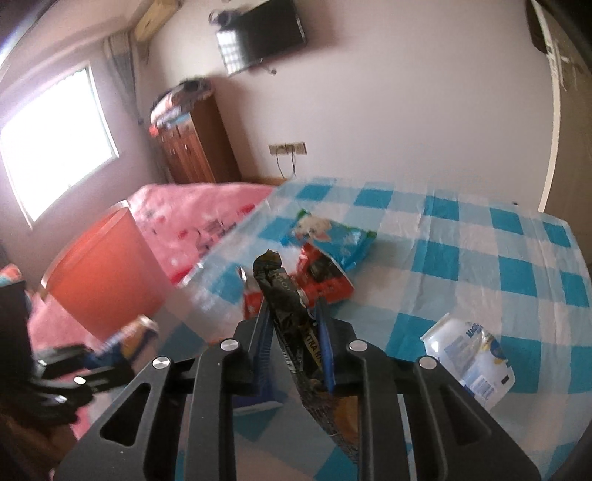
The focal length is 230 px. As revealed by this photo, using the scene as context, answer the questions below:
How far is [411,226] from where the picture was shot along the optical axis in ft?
0.91

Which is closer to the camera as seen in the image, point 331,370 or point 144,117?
point 331,370

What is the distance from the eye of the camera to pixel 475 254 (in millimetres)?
212

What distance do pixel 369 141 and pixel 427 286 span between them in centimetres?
127.9

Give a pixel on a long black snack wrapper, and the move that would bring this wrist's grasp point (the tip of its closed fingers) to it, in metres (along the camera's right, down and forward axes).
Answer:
[281,292], offset (-0.009, -0.013, -0.020)

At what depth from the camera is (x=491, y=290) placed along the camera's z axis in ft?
0.57

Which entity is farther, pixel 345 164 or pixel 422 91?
pixel 345 164

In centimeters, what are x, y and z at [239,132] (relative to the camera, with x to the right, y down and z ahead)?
(-50.9, -97.2, 176.2)

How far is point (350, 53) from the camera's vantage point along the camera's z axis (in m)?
0.91

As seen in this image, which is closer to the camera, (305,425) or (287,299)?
(287,299)

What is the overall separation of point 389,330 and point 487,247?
173 mm

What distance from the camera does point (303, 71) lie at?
1.12 meters

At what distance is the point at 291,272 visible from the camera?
10.66 inches

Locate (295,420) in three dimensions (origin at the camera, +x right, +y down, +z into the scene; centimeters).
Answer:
(-0.3, 14.0, 14.3)

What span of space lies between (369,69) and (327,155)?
0.68 m

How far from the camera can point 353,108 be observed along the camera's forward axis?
3.794 ft

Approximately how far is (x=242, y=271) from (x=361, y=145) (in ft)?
4.34

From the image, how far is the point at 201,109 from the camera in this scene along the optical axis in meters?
1.55
